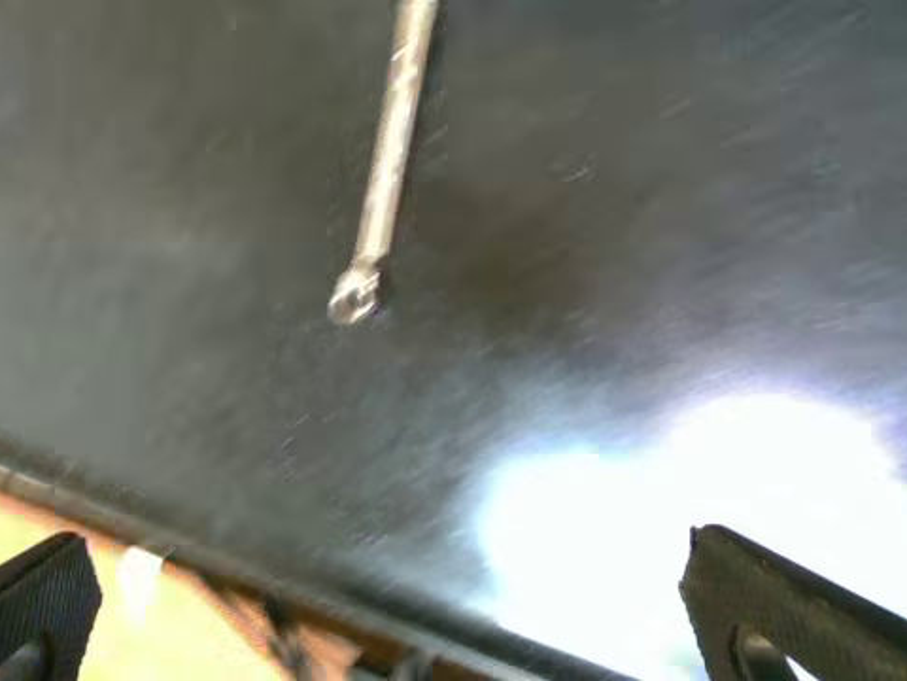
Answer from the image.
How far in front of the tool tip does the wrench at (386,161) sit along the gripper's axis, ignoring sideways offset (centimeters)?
26 cm

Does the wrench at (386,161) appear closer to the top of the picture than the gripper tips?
yes

